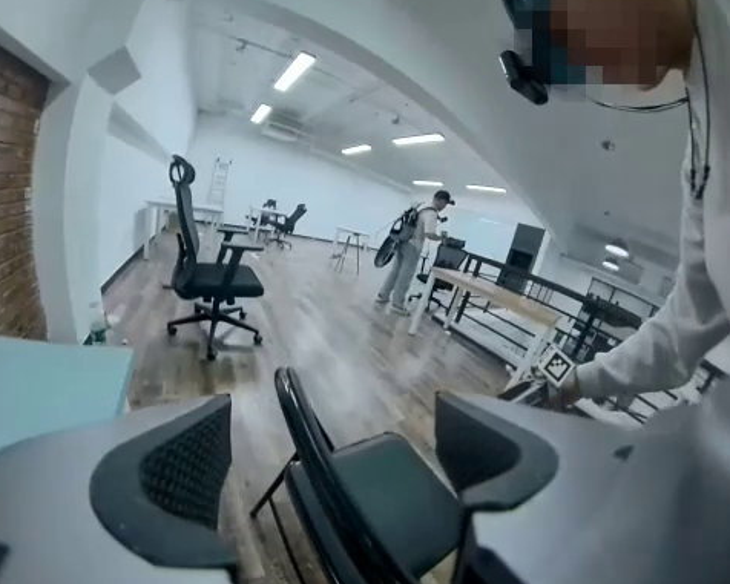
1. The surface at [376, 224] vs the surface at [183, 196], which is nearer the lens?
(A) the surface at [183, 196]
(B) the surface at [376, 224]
(A)
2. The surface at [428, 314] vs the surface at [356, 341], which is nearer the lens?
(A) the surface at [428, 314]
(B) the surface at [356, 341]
(B)
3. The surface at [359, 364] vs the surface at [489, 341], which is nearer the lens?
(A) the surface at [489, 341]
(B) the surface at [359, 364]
(B)
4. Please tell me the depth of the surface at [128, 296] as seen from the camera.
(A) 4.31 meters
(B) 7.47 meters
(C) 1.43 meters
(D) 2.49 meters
(C)
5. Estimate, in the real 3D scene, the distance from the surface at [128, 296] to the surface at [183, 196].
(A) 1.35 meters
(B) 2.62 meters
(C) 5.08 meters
(A)
